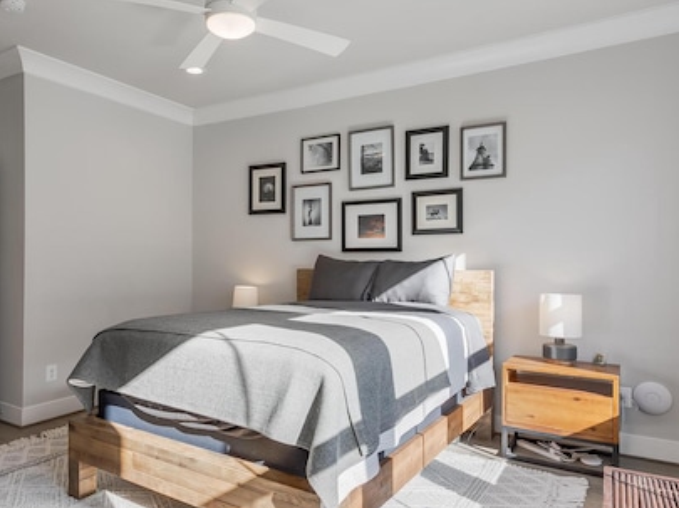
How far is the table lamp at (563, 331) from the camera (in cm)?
316.0
